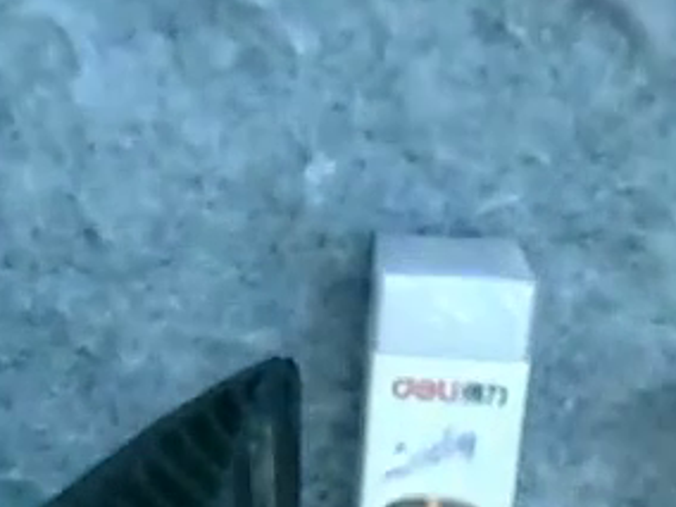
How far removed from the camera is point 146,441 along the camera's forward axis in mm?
112

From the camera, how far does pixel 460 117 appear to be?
4.56 inches

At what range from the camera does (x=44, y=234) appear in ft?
0.400

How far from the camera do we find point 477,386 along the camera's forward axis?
0.109 meters

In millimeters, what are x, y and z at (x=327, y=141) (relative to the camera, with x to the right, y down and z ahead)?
(-1, -12, 117)

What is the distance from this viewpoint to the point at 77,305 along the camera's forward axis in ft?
0.407

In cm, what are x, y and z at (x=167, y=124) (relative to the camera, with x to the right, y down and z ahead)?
(-1.9, -1.4, 11.8)

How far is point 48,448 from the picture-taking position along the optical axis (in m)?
0.129

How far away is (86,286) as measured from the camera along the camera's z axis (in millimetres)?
123

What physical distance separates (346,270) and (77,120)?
1.34 inches

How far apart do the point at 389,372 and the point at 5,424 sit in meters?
0.049

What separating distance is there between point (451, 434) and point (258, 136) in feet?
0.125

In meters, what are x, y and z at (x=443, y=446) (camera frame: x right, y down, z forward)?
(0.011, 0.020, 0.110)

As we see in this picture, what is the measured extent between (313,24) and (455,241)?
0.093 ft

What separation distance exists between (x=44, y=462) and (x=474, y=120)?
0.064 metres

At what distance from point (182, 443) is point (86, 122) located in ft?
0.119

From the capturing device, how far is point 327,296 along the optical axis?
12.2cm

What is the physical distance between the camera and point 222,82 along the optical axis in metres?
0.116
